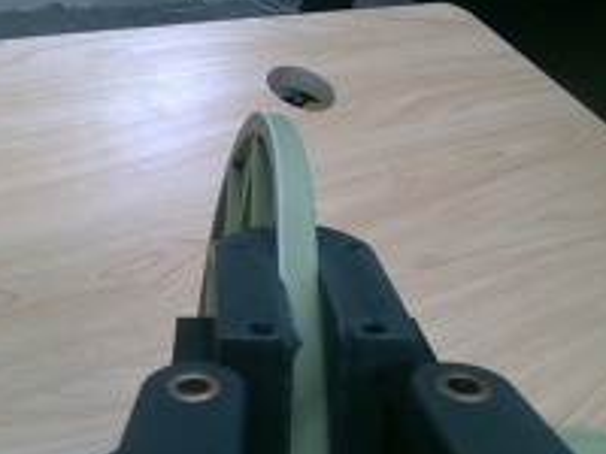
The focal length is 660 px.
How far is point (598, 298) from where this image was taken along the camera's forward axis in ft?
1.33

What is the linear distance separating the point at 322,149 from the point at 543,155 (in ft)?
0.59

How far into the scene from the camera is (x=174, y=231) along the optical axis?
1.071ft

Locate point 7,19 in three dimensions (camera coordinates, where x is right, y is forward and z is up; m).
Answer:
(-0.626, 1.328, 0.442)

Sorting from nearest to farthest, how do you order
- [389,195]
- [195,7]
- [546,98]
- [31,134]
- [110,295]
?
[110,295] → [31,134] → [389,195] → [546,98] → [195,7]

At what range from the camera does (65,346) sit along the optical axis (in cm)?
26.2

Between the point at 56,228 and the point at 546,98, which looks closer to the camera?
the point at 56,228

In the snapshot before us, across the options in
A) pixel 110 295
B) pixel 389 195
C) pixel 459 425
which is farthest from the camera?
pixel 389 195

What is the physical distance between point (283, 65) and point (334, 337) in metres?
0.41

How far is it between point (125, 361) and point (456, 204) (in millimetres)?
239

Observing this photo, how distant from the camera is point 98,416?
24.7 centimetres

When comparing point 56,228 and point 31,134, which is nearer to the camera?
point 56,228

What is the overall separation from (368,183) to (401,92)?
117mm

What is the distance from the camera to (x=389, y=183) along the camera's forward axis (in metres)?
0.41

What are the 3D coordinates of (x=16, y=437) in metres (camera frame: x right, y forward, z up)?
(-0.106, 0.230, -0.079)

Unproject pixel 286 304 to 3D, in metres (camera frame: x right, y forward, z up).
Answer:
(-0.002, 0.086, -0.010)

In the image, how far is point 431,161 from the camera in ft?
1.46

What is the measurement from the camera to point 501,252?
1.327 ft

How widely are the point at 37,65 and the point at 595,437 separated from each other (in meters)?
0.36

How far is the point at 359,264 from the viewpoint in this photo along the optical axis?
3.86 inches

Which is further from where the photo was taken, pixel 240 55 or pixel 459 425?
pixel 240 55

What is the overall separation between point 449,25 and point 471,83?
8.9cm

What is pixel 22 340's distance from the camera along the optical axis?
10.12 inches
